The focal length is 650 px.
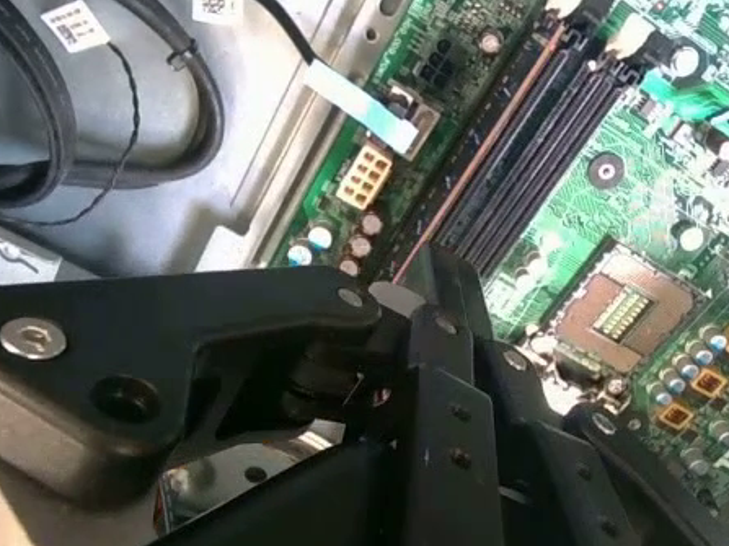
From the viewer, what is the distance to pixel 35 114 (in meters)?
0.222

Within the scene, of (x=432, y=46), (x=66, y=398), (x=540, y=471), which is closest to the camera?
(x=66, y=398)

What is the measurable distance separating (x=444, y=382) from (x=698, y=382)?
0.175 meters

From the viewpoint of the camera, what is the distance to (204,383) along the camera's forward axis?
9.1 centimetres

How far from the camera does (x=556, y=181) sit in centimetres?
20.2

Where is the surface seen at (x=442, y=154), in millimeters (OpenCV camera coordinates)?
(25, -37, 203)

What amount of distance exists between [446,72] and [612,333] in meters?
0.113

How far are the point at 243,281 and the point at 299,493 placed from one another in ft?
0.125

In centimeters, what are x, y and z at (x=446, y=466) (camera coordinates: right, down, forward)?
(1.0, 2.4, 7.7)

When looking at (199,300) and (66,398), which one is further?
(199,300)

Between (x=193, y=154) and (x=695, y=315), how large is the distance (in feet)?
0.606

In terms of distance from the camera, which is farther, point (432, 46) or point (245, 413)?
point (432, 46)

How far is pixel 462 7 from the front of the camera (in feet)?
0.616

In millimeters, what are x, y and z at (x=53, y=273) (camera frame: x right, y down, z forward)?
(-87, 0, 188)

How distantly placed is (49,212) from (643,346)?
221 millimetres

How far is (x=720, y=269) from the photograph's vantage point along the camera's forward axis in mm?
215

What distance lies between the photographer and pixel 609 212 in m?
0.211

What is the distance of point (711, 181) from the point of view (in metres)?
0.203

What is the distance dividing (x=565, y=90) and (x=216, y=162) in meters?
0.119

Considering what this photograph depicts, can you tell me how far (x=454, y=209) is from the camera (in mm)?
208

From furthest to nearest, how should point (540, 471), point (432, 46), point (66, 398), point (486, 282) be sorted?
point (486, 282), point (432, 46), point (540, 471), point (66, 398)

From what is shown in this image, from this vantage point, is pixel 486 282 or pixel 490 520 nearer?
pixel 490 520

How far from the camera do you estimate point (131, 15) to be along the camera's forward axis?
0.681 feet
